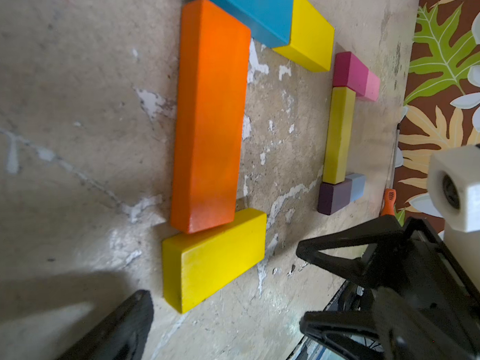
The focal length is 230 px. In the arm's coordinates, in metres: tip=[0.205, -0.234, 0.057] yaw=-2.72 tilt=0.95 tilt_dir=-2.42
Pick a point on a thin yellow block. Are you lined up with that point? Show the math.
Thin yellow block: pixel (206, 258)
Going straight down, the gripper lands at: (214, 272)
Error right in the image ~ -0.004 m
Error up in the image ~ 0.010 m
Image right, in the arm's axes = (cos(yaw), sin(yaw)) = (cos(-2.72), sin(-2.72)) = (-0.912, -0.409)
Image up, in the arm's axes = (-sin(yaw), cos(yaw)) = (0.409, -0.912)
Move = error right * image right + error up * image up = -0.004 * (-0.912, -0.409) + 0.010 * (0.409, -0.912) = (0.008, -0.007) m
Target = tip + move = (0.205, -0.234) + (0.008, -0.007) = (0.213, -0.241) m
Length of the move = sqrt(0.008**2 + (-0.007)**2) = 0.011 m
Lined up (within 0.02 m)? 0.011 < 0.02, so yes
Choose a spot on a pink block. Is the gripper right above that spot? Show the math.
Pink block: pixel (350, 70)
Going straight down, the gripper lands at: (214, 272)
Error right in the image ~ 0.169 m
Error up in the image ~ 0.108 m
Image right, in the arm's axes = (cos(yaw), sin(yaw)) = (cos(-2.72), sin(-2.72)) = (-0.912, -0.409)
Image up, in the arm's axes = (-sin(yaw), cos(yaw)) = (0.409, -0.912)
Move = error right * image right + error up * image up = 0.169 * (-0.912, -0.409) + 0.108 * (0.409, -0.912) = (-0.110, -0.168) m
Target = tip + move = (0.205, -0.234) + (-0.110, -0.168) = (0.095, -0.402) m
Length of the move = sqrt((-0.110)**2 + (-0.168)**2) = 0.201 m
Lined up (within 0.02 m)? 0.201 >= 0.02, so no
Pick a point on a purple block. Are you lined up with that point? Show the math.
Purple block: pixel (335, 194)
Going straight down, the gripper lands at: (214, 272)
Error right in the image ~ 0.157 m
Error up in the image ~ -0.004 m
Image right, in the arm's axes = (cos(yaw), sin(yaw)) = (cos(-2.72), sin(-2.72)) = (-0.912, -0.409)
Image up, in the arm's axes = (-sin(yaw), cos(yaw)) = (0.409, -0.912)
Move = error right * image right + error up * image up = 0.157 * (-0.912, -0.409) + (-0.004) * (0.409, -0.912) = (-0.145, -0.061) m
Target = tip + move = (0.205, -0.234) + (-0.145, -0.061) = (0.060, -0.295) m
Length of the move = sqrt((-0.145)**2 + (-0.061)**2) = 0.157 m
Lined up (within 0.02 m)? 0.157 >= 0.02, so no
